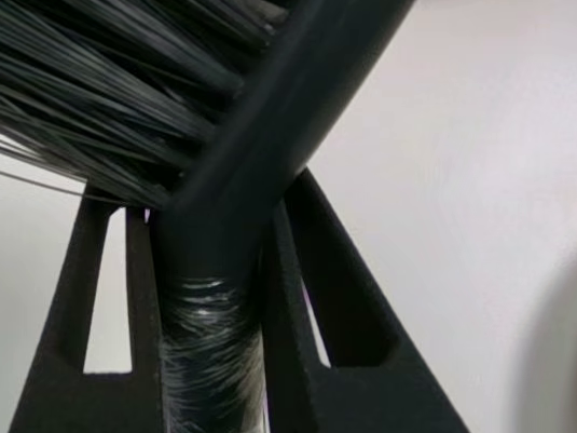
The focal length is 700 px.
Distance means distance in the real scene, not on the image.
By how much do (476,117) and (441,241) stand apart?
0.193 ft

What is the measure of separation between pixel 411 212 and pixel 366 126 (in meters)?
0.044

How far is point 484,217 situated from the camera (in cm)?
30.5

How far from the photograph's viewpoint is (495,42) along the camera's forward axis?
1.091 feet

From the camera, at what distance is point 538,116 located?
31.9 centimetres

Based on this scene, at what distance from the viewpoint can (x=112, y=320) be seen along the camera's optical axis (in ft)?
0.981

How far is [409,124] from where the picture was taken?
1.054ft

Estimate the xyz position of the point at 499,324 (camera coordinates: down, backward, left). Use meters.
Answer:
(0.041, -0.290, -0.078)

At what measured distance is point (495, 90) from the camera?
32.4 centimetres

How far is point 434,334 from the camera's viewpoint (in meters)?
0.291

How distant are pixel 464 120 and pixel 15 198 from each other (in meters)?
0.209

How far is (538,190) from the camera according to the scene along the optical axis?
307mm

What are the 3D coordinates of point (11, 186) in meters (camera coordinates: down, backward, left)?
(-0.014, -0.323, 0.136)

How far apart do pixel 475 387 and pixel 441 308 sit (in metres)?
0.031

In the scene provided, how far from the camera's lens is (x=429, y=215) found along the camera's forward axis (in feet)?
1.005

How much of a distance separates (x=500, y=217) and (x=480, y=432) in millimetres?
85

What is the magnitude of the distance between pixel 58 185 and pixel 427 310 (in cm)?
17.3

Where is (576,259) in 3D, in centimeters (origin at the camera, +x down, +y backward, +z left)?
(1.6, -29.7, -10.8)
